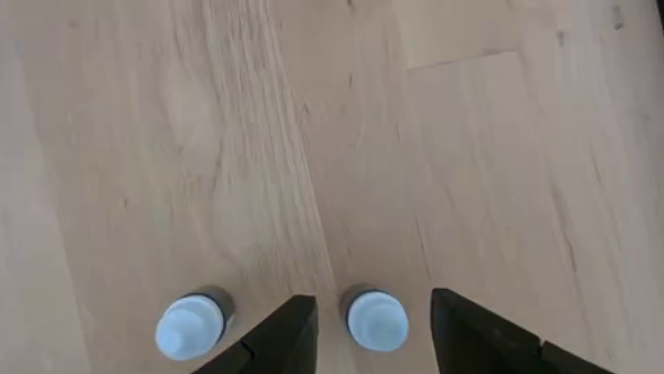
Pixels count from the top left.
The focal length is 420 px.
where's the small bottle located at <196, 320> from the tool tip, lateral vertical and depth -> left by 1.9 inches, down by 0.2 inches, forward by 0.0 inches
